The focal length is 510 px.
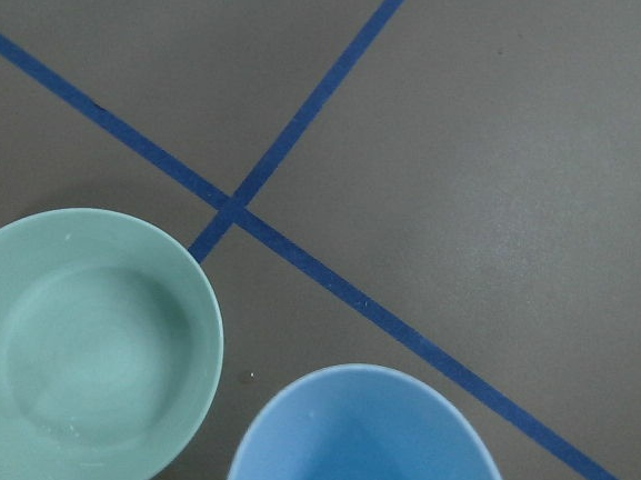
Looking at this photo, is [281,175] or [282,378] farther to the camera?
[281,175]

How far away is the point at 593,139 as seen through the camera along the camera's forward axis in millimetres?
316

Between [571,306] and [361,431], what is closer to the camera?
[361,431]

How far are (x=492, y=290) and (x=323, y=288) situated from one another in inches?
3.68

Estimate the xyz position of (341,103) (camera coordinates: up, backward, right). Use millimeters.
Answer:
(79, -299, 12)

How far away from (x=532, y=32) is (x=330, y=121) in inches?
5.89

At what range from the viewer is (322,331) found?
0.262 metres

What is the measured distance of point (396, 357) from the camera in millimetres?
265

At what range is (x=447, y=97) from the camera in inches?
12.18

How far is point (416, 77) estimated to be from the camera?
12.21 inches

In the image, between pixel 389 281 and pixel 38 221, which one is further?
pixel 389 281

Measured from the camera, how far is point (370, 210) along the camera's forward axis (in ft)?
0.931

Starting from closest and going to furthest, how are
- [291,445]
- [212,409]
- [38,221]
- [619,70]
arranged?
[291,445] < [38,221] < [212,409] < [619,70]

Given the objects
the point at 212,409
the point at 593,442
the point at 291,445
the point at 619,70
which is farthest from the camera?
the point at 619,70

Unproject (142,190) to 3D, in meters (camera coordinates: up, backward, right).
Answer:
(0.026, -0.269, -0.094)

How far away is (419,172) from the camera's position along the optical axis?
0.964 ft

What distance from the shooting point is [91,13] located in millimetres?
293

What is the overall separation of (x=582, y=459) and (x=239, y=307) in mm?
194

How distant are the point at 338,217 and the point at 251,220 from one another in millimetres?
47

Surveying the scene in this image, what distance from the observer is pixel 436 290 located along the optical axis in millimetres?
277

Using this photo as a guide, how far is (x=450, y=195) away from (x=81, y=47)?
0.224 metres

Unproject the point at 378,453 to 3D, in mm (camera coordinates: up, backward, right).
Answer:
(-80, -191, 22)

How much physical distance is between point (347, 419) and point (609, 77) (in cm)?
28.4
